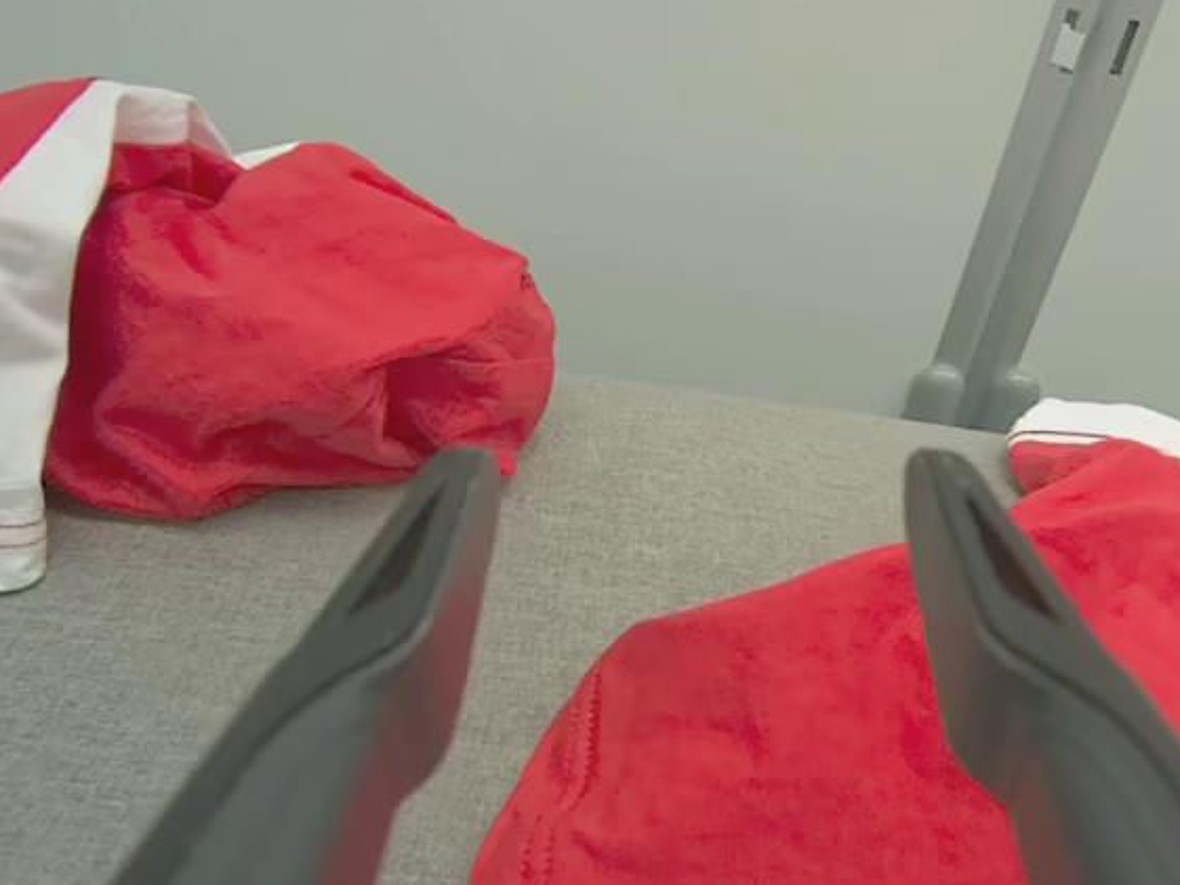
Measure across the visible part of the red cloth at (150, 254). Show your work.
Physical size ≈ 12.2 cm
Opposite edges: (110, 83), (211, 511)
Size in pixels = √((211 − 110)² + (511 − 83)²) = 440 px
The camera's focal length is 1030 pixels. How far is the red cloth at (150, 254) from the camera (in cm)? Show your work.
Depth = focal length × physical size ÷ size in pixels = 1030 × 12.2 ÷ 440 = 28.6 cm
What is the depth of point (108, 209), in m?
0.291
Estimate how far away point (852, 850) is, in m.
0.224
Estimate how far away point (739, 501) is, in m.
0.347
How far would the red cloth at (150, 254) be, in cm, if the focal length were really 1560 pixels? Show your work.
Depth = focal length × physical size ÷ size in pixels = 1560 × 12.2 ÷ 440 = 43.3 cm
